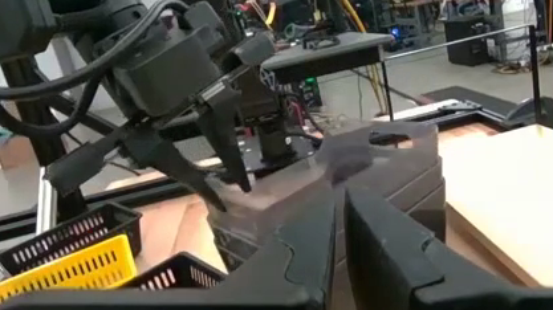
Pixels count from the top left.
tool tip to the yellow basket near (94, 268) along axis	10.1 in
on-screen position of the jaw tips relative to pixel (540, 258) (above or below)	above
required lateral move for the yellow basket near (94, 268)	left
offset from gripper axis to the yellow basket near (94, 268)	left 8.7 in, then down 9.1 in
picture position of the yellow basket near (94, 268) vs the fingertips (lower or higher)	lower
